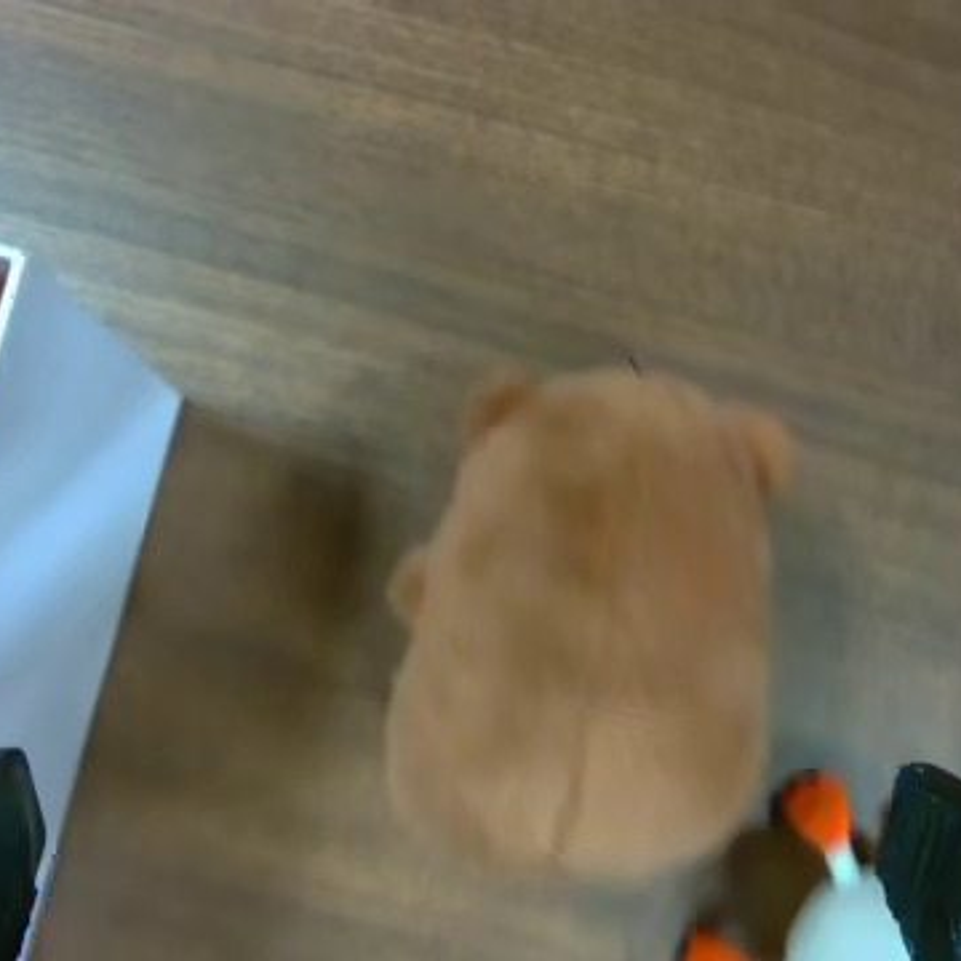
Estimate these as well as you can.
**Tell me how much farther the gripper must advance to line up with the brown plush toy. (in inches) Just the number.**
2.0

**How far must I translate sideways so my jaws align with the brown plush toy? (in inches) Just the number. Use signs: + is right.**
+0.8

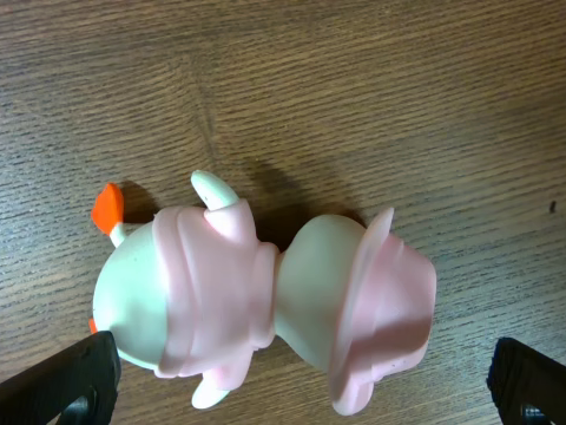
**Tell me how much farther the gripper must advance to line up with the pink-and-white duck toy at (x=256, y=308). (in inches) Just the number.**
0.8

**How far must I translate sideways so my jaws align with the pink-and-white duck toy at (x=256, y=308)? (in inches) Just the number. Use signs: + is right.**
-0.7

